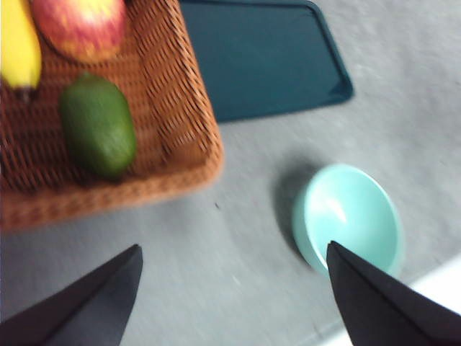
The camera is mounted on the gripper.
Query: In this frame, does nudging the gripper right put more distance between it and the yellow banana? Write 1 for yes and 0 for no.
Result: 1
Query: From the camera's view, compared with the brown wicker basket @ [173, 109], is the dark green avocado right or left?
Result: left
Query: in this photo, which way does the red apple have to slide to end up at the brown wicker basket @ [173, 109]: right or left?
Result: right
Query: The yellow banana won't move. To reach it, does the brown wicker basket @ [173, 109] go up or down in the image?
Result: up
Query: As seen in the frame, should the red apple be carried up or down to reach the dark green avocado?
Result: down
